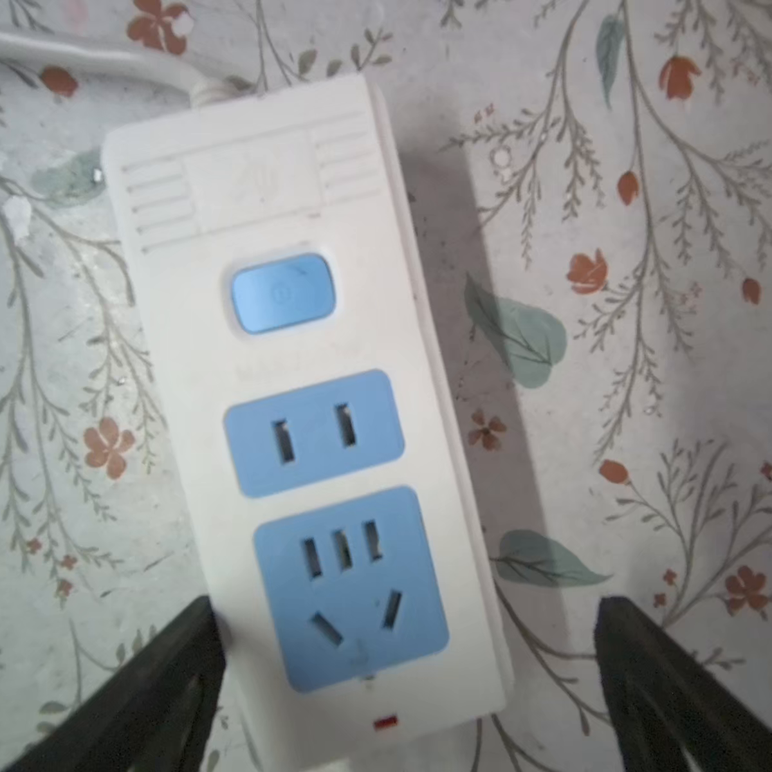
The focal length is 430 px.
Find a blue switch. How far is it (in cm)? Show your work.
Pixel: (282, 293)
Edge pixels: (233, 305), (331, 281)
Span in the image = sqrt((331 - 233)**2 + (305 - 281)**2) = 101 px
Physical span ~ 2.0 cm
Distance = focal length * physical span / span in the image = 430 * 2.0 / 101 = 8.5 cm
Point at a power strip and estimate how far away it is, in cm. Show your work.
Pixel: (260, 207)
Edge pixels: (176, 456), (447, 389)
Span in the image = sqrt((447 - 176)**2 + (456 - 389)**2) = 279 px
Physical span ~ 5.5 cm
Distance = focal length * physical span / span in the image = 430 * 5.5 / 279 = 8.5 cm
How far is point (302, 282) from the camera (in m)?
0.085
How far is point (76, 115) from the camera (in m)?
0.117
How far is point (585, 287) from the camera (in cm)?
12.3
